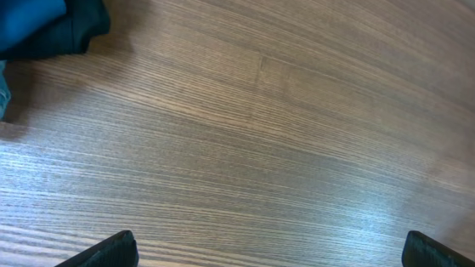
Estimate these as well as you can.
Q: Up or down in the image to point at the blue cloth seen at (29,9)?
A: up
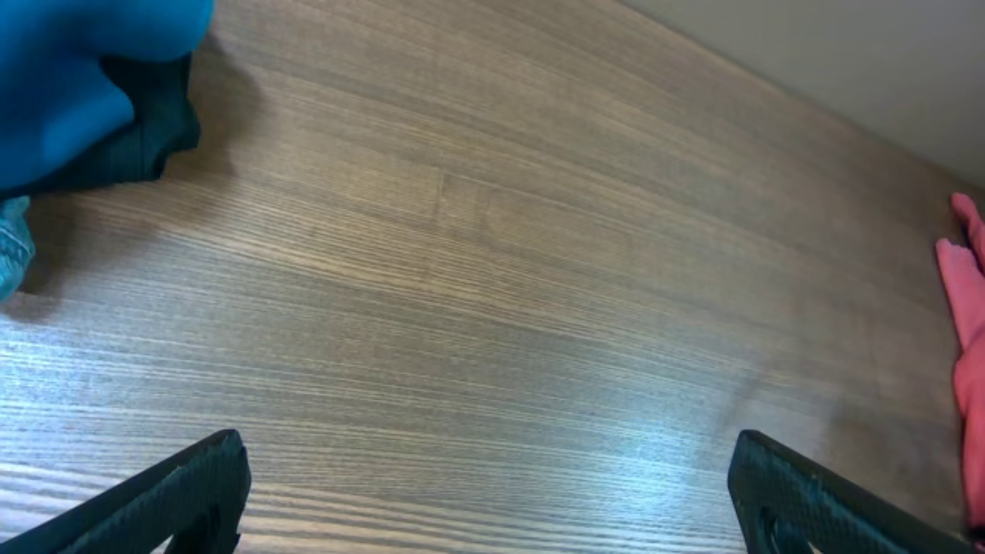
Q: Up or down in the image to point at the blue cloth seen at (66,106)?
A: up
